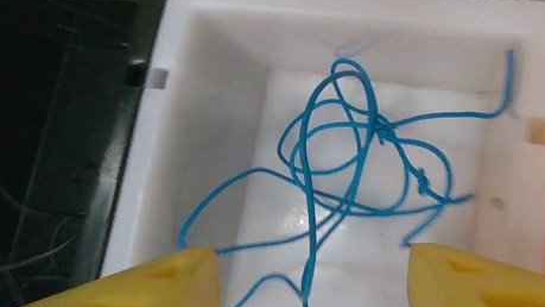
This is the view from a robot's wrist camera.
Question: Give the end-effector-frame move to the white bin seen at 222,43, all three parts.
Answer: 3.1 centimeters to the left, then 1.7 centimeters up, then 8.7 centimeters forward.

